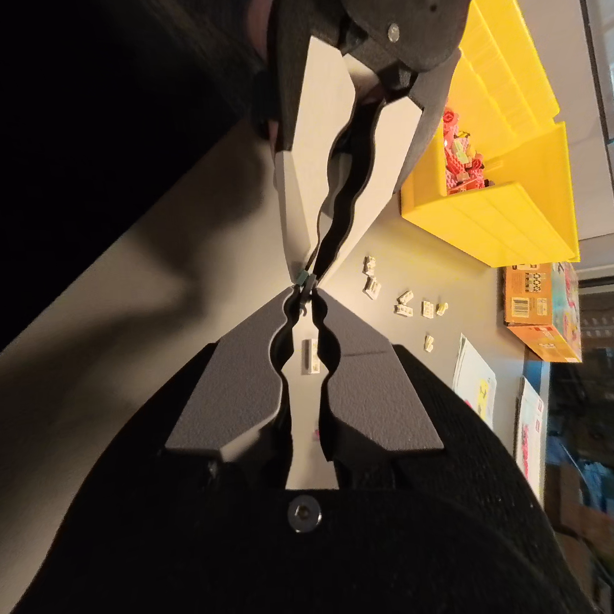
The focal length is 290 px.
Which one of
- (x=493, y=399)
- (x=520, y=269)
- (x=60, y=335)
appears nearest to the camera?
(x=60, y=335)

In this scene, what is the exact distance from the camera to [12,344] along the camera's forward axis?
11.0cm

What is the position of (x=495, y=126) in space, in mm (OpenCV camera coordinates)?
(272, -258, 417)

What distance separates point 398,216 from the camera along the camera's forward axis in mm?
301

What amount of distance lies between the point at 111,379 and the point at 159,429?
8.0 centimetres

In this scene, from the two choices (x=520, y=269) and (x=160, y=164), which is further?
(x=520, y=269)

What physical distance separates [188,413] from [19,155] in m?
0.13

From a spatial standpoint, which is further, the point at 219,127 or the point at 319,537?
the point at 219,127

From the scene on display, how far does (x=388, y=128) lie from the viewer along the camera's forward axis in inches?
5.44

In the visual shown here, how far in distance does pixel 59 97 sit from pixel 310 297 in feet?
0.47

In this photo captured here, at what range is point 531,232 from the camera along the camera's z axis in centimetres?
31.0

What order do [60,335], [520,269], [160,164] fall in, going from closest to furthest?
[60,335] < [160,164] < [520,269]

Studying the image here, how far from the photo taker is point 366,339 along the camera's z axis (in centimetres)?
9.8

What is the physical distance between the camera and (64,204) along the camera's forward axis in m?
0.13

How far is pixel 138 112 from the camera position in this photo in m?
0.15

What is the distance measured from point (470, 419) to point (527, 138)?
0.55 meters

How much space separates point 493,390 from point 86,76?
0.52m

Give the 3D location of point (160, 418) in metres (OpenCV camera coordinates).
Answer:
(-0.036, 0.028, 0.071)

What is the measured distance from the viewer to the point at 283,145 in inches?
4.82

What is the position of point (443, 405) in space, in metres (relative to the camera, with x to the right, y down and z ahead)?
(0.036, 0.026, 0.074)

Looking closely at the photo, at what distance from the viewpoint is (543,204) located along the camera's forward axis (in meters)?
0.43

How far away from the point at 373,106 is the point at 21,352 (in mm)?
182
